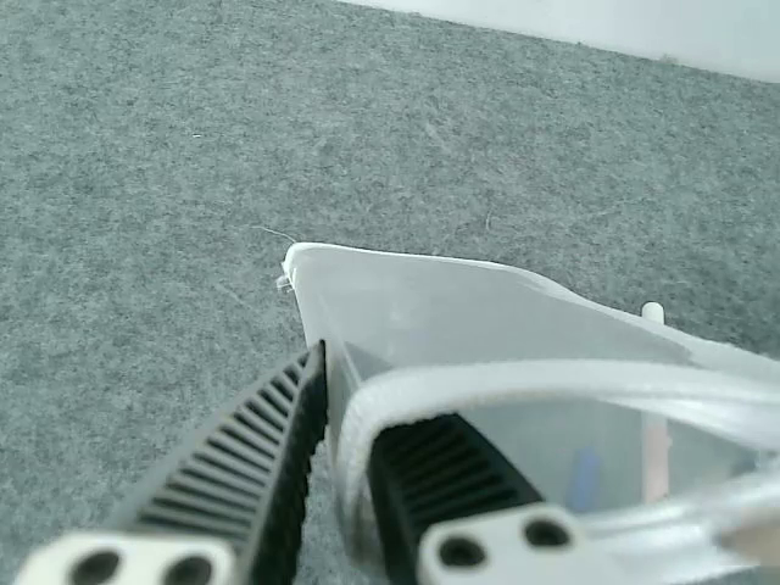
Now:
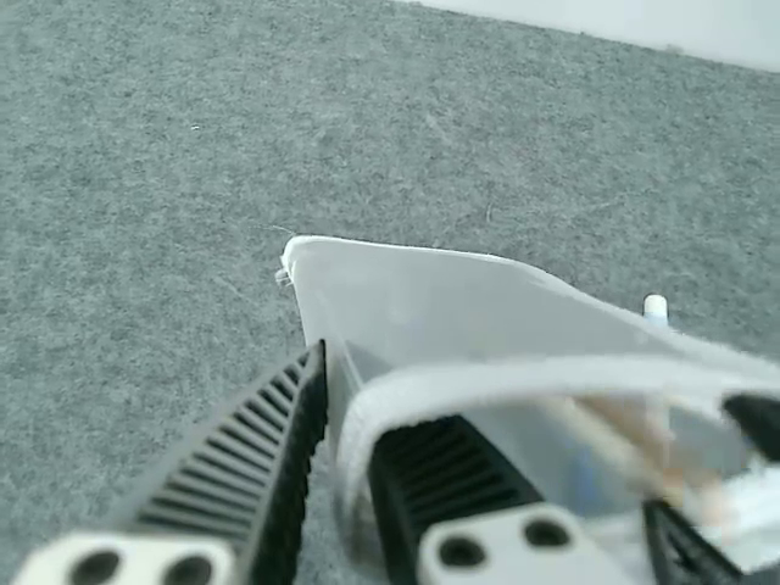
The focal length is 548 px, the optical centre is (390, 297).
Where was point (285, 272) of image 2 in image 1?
[286, 278]
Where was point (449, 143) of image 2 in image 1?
[448, 152]
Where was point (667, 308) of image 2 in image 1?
[664, 316]
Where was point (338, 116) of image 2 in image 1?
[338, 125]
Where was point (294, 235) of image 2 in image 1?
[295, 242]
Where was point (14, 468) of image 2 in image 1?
[15, 474]
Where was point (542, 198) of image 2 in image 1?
[540, 206]
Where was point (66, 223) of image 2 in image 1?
[69, 230]
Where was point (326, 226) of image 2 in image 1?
[326, 233]
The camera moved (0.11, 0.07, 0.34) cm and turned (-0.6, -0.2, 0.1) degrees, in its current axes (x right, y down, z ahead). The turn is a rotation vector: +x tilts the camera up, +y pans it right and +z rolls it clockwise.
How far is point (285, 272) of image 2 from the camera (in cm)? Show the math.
Match in image 1: (286, 278)
Lens distortion: small
Corrected for the turn = (286, 278) rotated by (0.6, 0.2, -0.1) degrees = (288, 272)
Disparity in x = 288 − 285 = 3 px, too small to triangulate
Estimated depth ≈ 34.7 cm
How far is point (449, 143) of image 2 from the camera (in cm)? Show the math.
Match in image 1: (448, 152)
Lens distortion: small
Corrected for the turn = (448, 152) rotated by (0.6, 0.2, -0.1) degrees = (450, 146)
Disparity in y = 146 − 143 = 3 px, too small to triangulate
Estimated depth ≈ 42.4 cm
